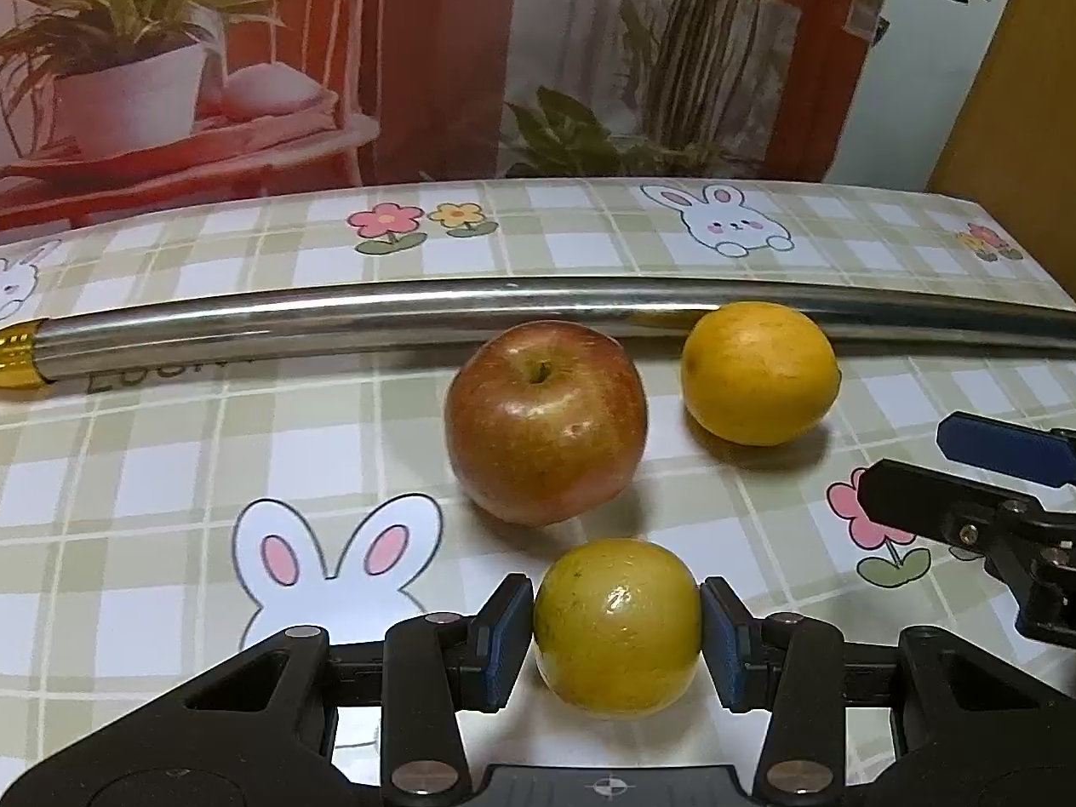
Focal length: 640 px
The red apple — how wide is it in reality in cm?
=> 6.1 centimetres
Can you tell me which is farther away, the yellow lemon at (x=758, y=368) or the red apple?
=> the yellow lemon
